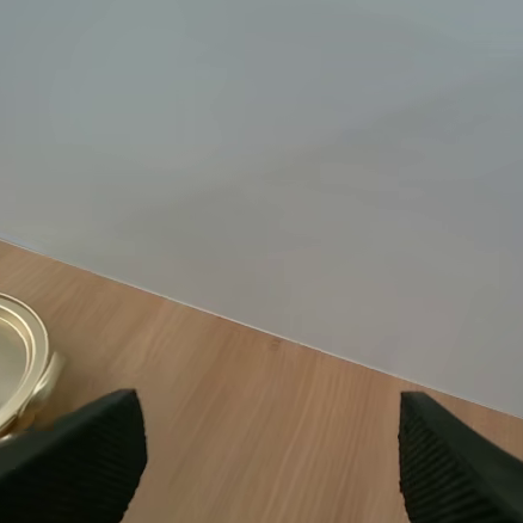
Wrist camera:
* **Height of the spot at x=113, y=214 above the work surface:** 9.7 cm.
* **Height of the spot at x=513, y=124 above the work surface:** 28.7 cm.
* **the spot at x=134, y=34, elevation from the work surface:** 27.6 cm.
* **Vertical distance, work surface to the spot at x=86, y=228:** 6.5 cm.
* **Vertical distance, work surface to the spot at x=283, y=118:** 24.6 cm.
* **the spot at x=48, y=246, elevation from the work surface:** 1.6 cm.
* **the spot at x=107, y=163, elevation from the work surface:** 15.6 cm.
